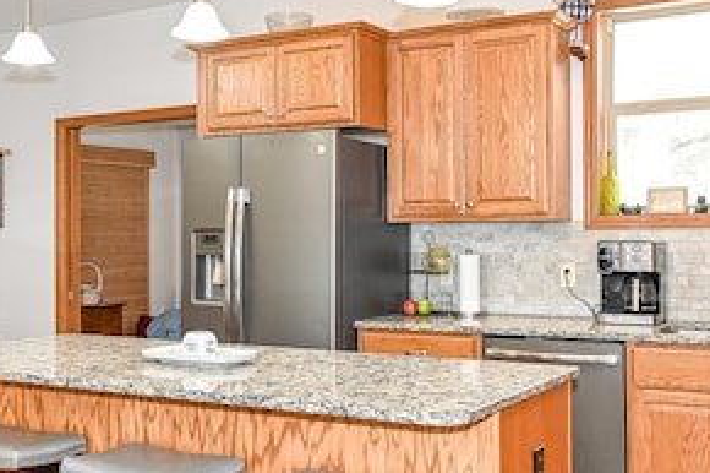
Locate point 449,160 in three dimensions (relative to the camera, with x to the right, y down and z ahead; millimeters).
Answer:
(424, -345, 4612)

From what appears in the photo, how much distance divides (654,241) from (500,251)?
718 mm

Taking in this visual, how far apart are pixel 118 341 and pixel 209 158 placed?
151 centimetres

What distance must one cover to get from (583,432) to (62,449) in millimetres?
2136

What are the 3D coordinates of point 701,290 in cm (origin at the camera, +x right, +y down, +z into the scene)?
(147, 23, 437)

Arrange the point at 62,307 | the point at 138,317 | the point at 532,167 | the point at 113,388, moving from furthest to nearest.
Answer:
the point at 138,317 > the point at 62,307 > the point at 532,167 > the point at 113,388

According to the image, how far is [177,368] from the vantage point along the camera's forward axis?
9.03ft

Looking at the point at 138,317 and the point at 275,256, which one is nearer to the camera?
the point at 275,256

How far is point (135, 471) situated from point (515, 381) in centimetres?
97

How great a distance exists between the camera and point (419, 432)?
8.11 feet

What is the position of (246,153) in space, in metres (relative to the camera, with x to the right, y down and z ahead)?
(-0.51, -0.39, 4.68)

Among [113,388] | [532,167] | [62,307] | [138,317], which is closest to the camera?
[113,388]

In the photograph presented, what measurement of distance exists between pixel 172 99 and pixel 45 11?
958 millimetres

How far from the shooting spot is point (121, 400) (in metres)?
2.91

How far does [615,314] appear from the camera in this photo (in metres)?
4.36

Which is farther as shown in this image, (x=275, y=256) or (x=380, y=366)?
(x=275, y=256)

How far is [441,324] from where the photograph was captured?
441cm

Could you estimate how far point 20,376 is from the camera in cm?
265

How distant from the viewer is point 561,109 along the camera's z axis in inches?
176

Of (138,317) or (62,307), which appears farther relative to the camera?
(138,317)

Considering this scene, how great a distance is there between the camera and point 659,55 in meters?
4.56

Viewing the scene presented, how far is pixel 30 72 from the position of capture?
6446 mm

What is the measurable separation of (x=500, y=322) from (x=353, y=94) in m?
1.20
